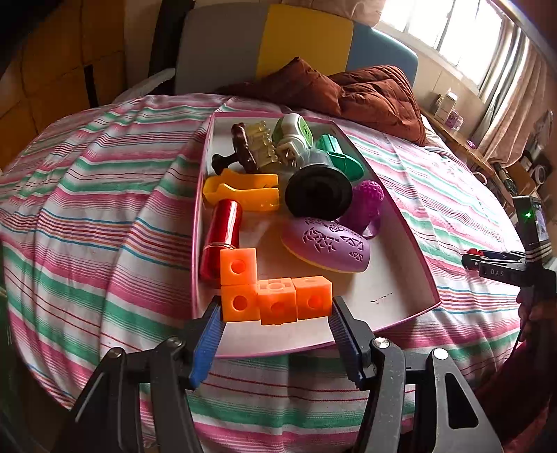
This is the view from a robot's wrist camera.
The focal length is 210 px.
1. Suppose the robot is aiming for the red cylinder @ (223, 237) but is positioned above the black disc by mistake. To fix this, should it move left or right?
Left
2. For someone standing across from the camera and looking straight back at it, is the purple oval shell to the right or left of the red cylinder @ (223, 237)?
Left
